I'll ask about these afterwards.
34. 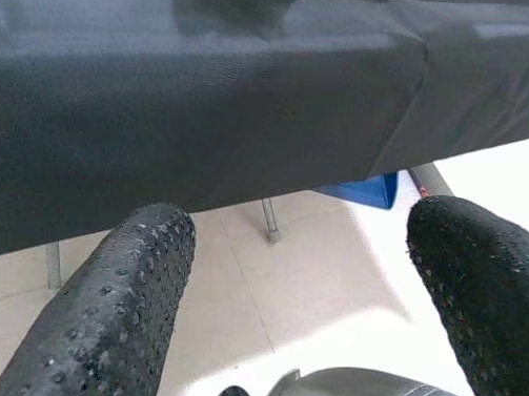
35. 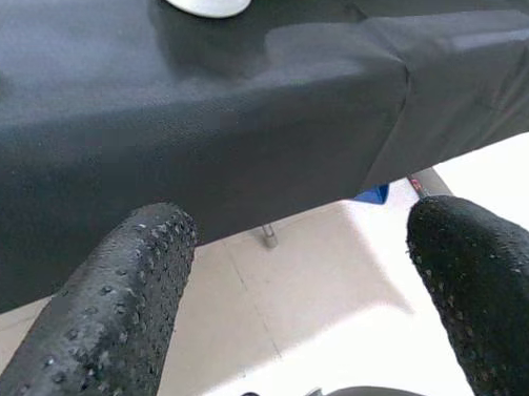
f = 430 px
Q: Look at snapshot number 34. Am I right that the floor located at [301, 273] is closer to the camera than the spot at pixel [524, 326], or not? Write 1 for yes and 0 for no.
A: 0
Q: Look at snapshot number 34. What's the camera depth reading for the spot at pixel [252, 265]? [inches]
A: 37
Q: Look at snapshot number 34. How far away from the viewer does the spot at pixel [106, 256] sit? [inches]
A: 3
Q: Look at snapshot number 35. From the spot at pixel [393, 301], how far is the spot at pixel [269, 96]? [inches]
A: 35
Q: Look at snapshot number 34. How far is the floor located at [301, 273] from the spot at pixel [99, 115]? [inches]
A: 32
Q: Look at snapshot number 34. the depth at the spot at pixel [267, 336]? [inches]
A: 34
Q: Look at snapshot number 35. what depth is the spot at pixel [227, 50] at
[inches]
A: 9
